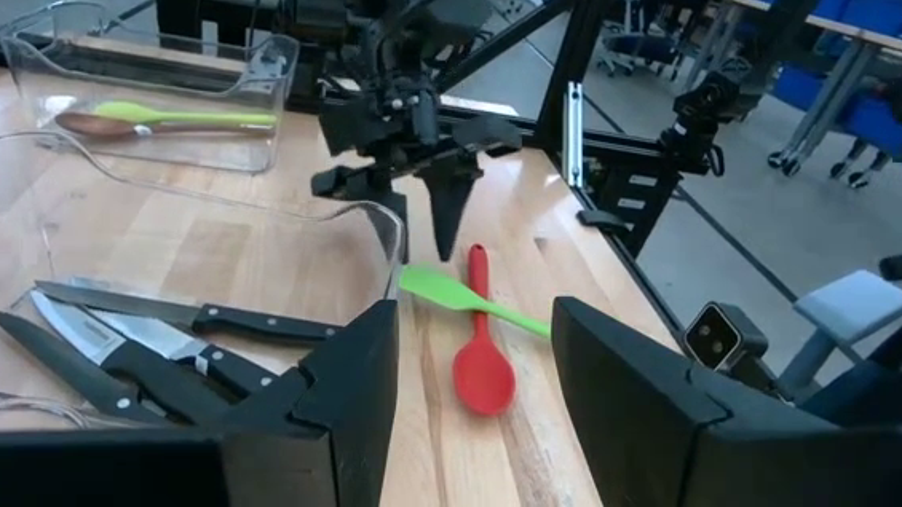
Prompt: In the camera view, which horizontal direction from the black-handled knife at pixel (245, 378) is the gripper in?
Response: Right.

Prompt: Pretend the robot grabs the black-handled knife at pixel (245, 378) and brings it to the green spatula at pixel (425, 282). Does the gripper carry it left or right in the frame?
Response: Right.

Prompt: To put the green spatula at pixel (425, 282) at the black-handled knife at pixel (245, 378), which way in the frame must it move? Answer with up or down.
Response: Down.

